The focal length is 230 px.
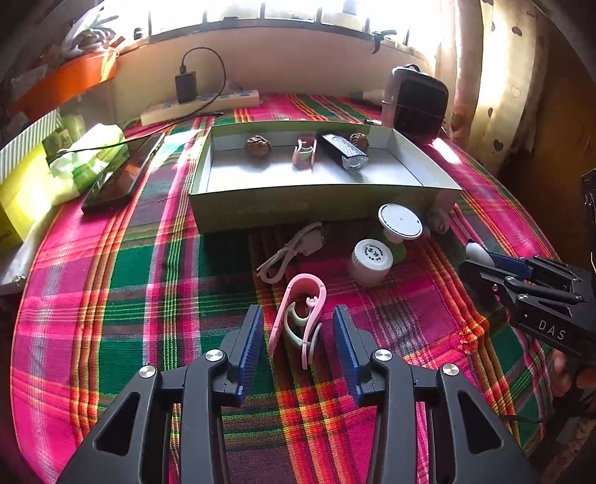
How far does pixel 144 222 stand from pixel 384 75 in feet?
2.26

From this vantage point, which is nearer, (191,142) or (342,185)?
(342,185)

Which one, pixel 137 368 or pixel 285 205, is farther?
pixel 285 205

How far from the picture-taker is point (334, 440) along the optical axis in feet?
0.28

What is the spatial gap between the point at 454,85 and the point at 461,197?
1.403ft

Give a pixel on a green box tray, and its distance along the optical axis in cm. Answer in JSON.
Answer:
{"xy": [260, 208], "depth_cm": 15.4}

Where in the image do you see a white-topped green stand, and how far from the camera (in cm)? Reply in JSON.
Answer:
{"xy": [400, 223], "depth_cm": 14.3}

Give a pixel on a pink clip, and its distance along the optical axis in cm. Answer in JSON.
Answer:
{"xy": [298, 317], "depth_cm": 12.2}

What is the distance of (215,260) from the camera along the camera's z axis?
5.94 inches

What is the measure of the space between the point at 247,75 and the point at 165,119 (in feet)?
0.76

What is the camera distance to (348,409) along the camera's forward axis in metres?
0.10

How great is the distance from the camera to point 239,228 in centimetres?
16.2

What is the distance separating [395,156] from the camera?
0.904 feet

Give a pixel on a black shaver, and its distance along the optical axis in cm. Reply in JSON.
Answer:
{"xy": [344, 152], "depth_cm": 22.0}

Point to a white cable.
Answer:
(287, 253)

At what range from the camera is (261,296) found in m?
0.14

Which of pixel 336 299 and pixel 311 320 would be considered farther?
pixel 336 299

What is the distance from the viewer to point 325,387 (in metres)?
0.10

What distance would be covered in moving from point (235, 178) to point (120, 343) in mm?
174

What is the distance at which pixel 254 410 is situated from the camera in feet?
0.31

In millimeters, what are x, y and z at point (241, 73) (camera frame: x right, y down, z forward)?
(-138, -439, 421)

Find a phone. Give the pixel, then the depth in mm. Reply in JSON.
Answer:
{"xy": [123, 174], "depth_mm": 206}

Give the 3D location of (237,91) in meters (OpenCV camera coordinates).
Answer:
(-0.132, -0.355, 0.400)
